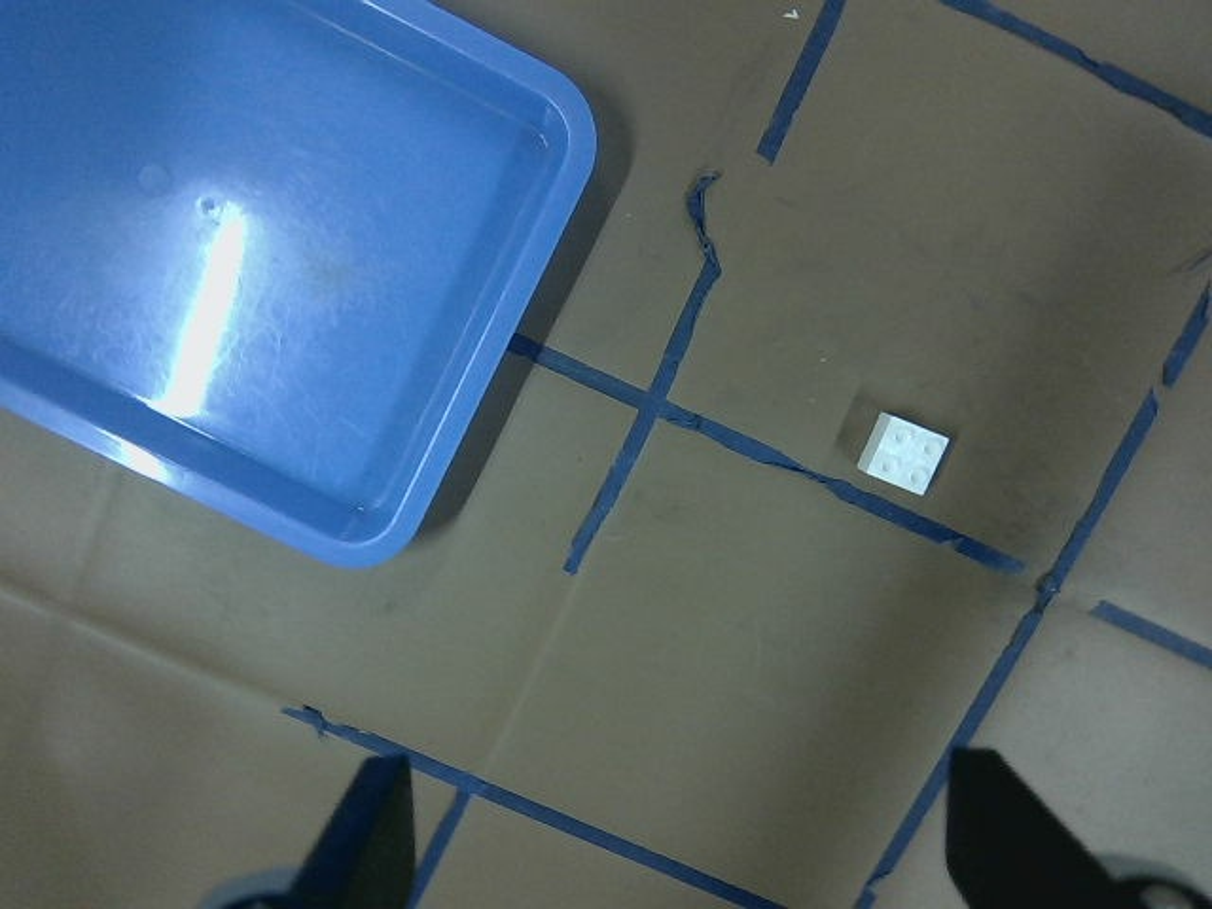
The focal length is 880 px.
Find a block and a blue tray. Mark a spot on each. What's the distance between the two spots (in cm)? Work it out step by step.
Block: at (902, 453), depth ≈ 44.2 cm
Blue tray: at (285, 218), depth ≈ 44.6 cm
Difference in the image plane ≈ 33.5 cm
Depth difference = 44.6 - 44.2 = 0.4 cm
Distance = √(difference in the image plane² + depth difference²) = √(33.5² + 0.4²) = 33.5 cm
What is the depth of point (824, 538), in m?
0.472
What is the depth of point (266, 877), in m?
0.510
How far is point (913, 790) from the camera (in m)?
0.497
